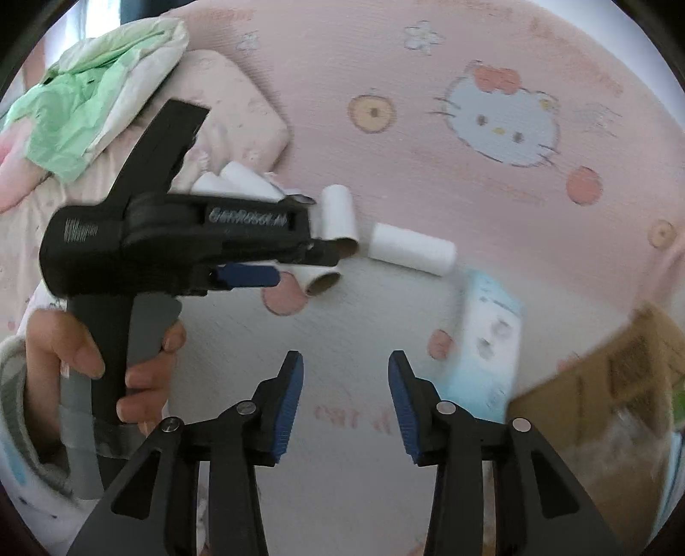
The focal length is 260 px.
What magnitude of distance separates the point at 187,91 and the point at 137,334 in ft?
1.324

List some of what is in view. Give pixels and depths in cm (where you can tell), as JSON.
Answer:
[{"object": "light blue tissue pack", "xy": [488, 338], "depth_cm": 22.3}, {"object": "pink pillow", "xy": [231, 116], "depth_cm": 31.9}, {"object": "brown cardboard box", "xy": [600, 385]}, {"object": "tubes", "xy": [341, 214], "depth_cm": 31.3}]

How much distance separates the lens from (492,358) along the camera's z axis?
0.690 ft

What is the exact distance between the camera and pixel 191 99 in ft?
0.906

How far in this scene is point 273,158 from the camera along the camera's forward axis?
388 millimetres

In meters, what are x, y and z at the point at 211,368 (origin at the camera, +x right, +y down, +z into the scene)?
(-0.134, 0.081, 0.236)

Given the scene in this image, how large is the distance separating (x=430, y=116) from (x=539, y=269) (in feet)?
0.925

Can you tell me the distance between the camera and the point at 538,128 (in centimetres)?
25.0

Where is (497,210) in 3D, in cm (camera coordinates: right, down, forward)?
(22.9, -11.7, 33.3)

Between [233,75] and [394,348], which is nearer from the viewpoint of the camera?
[394,348]

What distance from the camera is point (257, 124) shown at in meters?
0.347

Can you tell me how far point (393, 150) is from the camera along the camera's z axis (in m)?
0.344

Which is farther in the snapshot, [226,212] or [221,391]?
[221,391]

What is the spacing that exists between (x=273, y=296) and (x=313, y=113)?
0.302 meters

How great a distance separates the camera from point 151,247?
0.083 meters

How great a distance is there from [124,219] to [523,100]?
448 millimetres

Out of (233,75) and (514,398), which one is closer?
(514,398)

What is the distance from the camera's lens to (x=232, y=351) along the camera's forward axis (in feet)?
0.817
